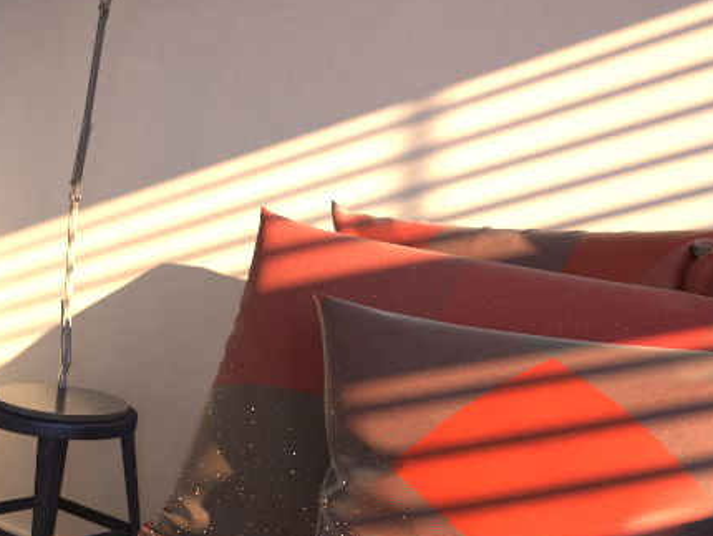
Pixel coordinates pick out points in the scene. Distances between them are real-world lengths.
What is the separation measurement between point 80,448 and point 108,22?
38.1 inches

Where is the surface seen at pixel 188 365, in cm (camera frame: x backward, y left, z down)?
(-312, 36, 21)

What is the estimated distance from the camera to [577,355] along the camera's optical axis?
1.94m

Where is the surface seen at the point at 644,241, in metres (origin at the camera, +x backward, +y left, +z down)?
(-2.32, -0.43, -0.04)

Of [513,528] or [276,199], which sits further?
[276,199]

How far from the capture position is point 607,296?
2.11m

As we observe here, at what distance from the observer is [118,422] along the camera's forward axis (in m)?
2.88

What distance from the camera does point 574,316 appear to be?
209 cm

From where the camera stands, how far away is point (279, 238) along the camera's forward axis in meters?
2.29

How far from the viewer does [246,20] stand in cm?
302

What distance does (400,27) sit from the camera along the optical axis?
281 cm

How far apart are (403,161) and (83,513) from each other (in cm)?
103

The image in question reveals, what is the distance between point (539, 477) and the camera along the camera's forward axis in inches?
69.7

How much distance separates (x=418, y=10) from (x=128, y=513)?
1276 millimetres

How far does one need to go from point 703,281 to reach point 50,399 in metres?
1.35

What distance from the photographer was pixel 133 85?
320 cm

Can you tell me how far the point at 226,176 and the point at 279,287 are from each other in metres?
0.88

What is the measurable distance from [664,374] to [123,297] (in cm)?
158

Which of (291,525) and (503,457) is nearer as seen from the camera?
(503,457)

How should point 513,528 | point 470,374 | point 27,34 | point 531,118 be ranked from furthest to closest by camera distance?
point 27,34
point 531,118
point 470,374
point 513,528

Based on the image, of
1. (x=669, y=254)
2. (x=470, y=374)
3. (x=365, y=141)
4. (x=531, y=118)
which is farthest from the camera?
(x=365, y=141)

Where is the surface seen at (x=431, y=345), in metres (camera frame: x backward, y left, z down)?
(-1.93, -0.10, 0.10)

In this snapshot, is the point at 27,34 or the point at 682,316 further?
the point at 27,34
